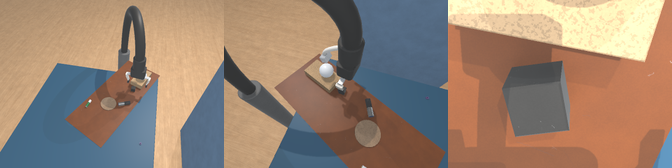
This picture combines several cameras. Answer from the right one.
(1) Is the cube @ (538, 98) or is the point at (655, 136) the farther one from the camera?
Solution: The point at (655, 136).
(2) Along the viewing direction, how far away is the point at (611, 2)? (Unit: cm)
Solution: 11.1 centimeters.
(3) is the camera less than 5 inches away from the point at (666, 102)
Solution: No.
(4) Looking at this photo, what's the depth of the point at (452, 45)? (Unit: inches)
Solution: 6.1 inches.
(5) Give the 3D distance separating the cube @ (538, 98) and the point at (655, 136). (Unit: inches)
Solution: 3.0 inches.
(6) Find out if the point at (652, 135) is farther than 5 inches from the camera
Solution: Yes.
